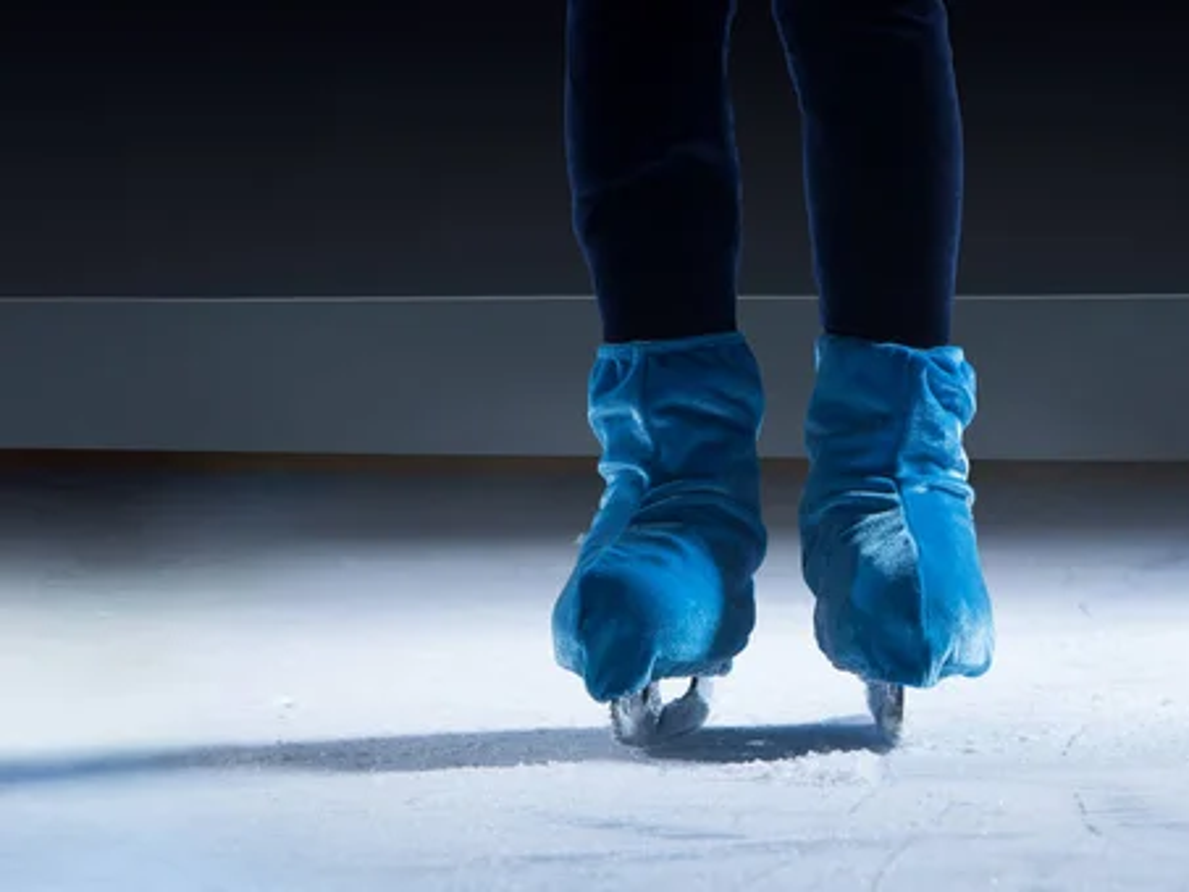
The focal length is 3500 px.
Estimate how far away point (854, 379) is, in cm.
212.9
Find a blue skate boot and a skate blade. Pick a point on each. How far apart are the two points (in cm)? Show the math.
Blue skate boot: at (667, 528), depth ≈ 210.6 cm
Skate blade: at (660, 717), depth ≈ 212.2 cm
Offset across the image ≈ 11.5 cm
Depth offset = 212.2 - 210.6 = 1.6 cm
Straight-line distance = √(offset across the image² + depth offset²) = √(11.5² + 1.6²) = 11.6 cm
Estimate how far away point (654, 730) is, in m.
2.117
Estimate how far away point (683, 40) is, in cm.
213.4
